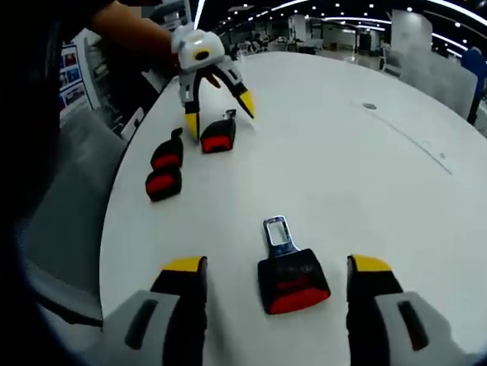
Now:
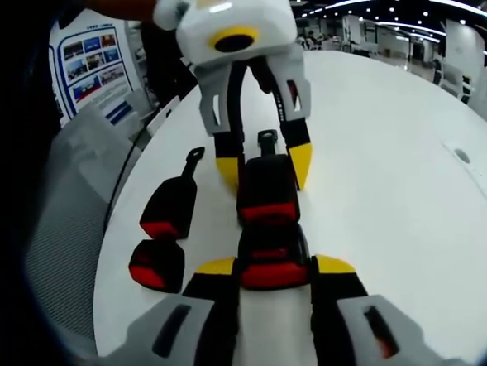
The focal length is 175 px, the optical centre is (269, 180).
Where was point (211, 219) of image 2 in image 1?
[195, 156]
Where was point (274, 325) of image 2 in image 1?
[241, 190]
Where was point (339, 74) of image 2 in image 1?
[277, 70]
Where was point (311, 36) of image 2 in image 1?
[257, 39]
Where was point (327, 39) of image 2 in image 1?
[273, 40]
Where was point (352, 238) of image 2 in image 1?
[278, 147]
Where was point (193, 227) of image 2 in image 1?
[185, 163]
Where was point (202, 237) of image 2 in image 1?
[191, 165]
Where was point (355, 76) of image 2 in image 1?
[289, 70]
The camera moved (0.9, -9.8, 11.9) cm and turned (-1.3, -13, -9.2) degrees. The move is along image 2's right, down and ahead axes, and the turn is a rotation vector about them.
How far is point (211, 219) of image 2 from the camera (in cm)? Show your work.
Same point in image 1: (195, 156)
Lens distortion: too large to triangulate
Estimated depth: about 16.7 cm
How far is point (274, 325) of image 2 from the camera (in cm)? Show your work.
Same point in image 1: (241, 190)
Lens distortion: too large to triangulate
Estimated depth: about 9.3 cm
